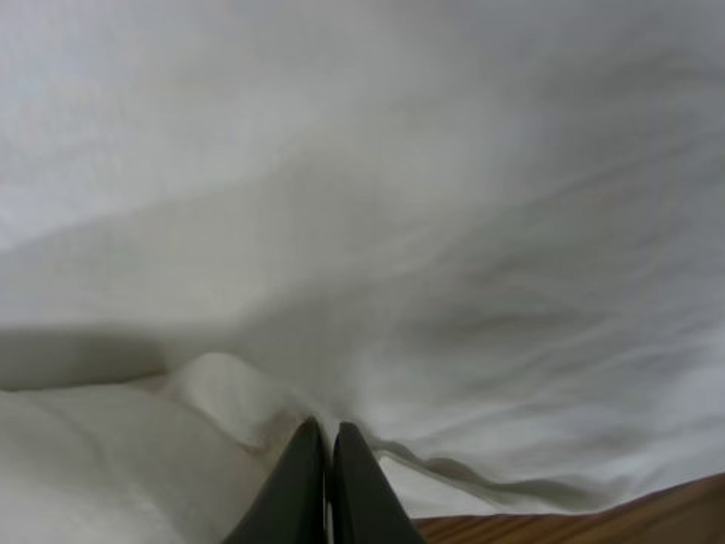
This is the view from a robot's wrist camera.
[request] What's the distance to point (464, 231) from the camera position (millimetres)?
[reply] 166 mm
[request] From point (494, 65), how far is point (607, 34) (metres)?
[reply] 0.039 m
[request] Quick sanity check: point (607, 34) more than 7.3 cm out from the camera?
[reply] yes
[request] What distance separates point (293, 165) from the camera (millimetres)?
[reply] 142 mm
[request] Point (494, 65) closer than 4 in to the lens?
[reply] no
